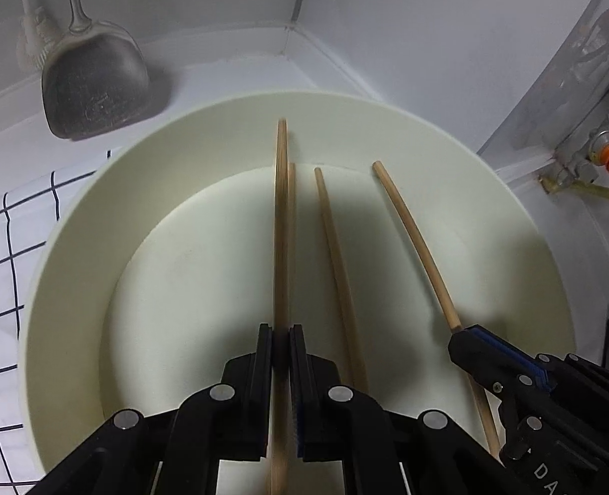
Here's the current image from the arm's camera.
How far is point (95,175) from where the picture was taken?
Roughly 106 millimetres

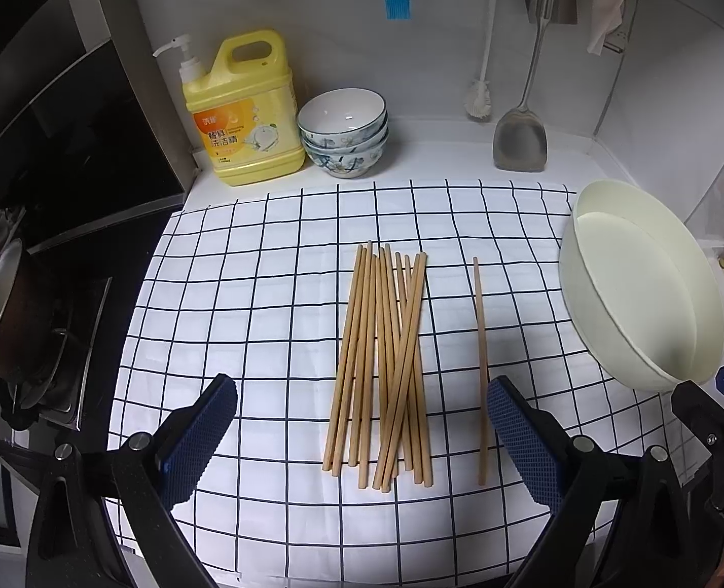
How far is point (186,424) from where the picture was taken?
Roughly 74 millimetres

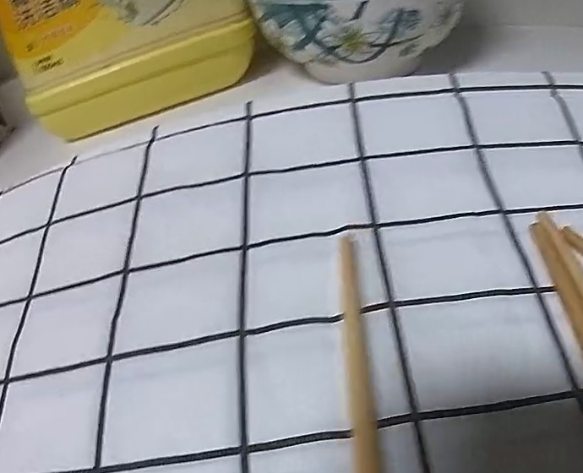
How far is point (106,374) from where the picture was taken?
Roughly 158 millimetres

